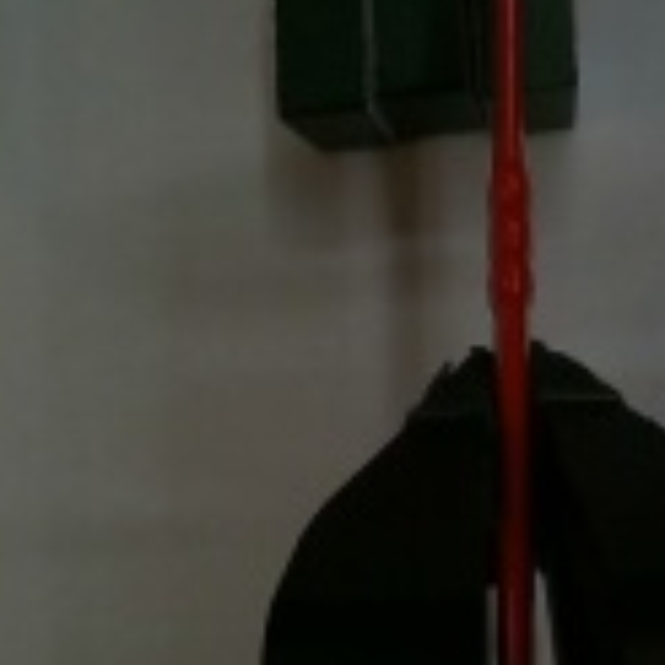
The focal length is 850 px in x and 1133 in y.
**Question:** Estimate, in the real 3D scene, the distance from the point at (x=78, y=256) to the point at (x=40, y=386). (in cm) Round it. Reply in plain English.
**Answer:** The segment joining the point at (x=78, y=256) and the point at (x=40, y=386) has a length of 3 cm.

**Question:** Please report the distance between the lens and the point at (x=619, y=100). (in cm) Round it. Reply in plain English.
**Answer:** From where the picture was taken, the point at (x=619, y=100) is about 20 cm away.

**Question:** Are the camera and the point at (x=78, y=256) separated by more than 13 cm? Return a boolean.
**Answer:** true

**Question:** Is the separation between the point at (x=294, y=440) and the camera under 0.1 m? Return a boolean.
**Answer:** false

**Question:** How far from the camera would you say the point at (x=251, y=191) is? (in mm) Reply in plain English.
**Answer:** The depth of the point at (x=251, y=191) is 226 mm.

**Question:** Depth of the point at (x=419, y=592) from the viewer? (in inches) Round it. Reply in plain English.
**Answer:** The distance from the camera to the point at (x=419, y=592) is 3 in.

